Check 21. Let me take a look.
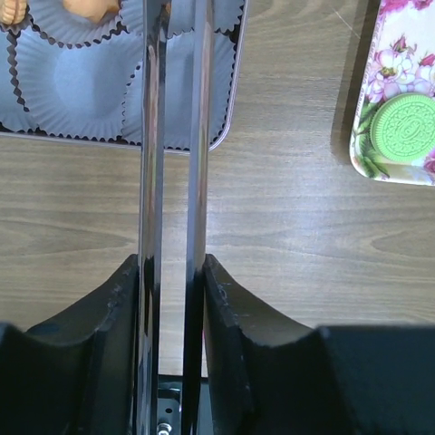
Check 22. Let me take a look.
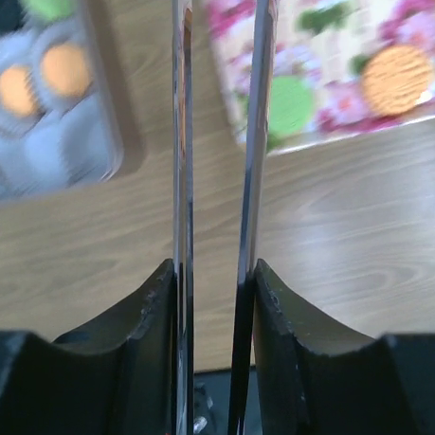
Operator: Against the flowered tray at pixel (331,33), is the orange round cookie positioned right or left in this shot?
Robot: right
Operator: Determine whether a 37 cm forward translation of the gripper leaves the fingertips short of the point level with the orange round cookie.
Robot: nope
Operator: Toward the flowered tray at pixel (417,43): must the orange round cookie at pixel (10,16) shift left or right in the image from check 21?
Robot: right
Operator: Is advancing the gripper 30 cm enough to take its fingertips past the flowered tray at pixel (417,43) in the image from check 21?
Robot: yep
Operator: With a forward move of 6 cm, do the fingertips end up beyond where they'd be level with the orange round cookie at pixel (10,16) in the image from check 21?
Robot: nope
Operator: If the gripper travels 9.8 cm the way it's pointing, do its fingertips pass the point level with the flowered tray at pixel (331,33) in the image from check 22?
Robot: nope
